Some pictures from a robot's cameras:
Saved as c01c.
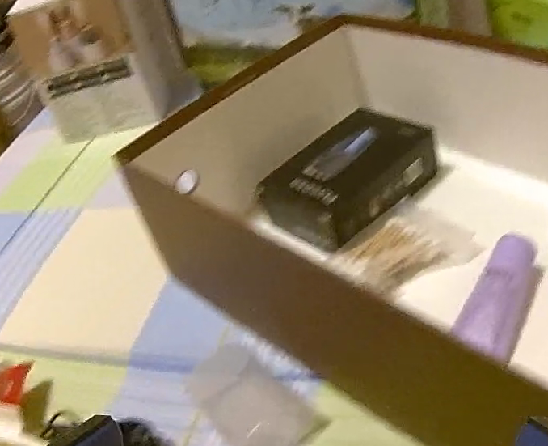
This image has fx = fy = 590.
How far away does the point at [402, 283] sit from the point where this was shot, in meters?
Around 0.408 m.

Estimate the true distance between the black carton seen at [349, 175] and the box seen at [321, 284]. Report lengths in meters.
Around 0.178 m.

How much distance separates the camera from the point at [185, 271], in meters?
Around 0.436 m.

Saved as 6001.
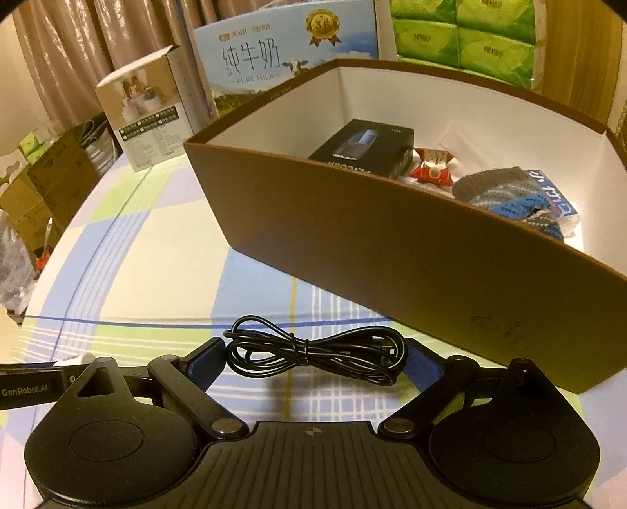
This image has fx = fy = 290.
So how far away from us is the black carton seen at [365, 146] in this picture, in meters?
Around 0.277 m.

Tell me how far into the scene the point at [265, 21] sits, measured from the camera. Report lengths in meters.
Around 0.295 m.

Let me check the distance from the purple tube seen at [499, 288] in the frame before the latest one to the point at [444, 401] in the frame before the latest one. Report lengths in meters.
Around 0.121 m.

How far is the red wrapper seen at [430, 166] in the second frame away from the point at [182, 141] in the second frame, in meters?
Around 0.385 m.

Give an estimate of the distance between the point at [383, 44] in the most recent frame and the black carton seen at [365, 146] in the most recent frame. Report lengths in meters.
Around 0.206 m.

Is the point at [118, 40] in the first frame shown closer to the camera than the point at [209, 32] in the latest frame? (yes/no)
No.

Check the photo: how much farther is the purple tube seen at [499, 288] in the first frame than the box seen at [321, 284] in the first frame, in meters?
Around 0.072 m.

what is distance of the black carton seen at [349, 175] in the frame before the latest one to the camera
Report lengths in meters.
Around 0.446 m.

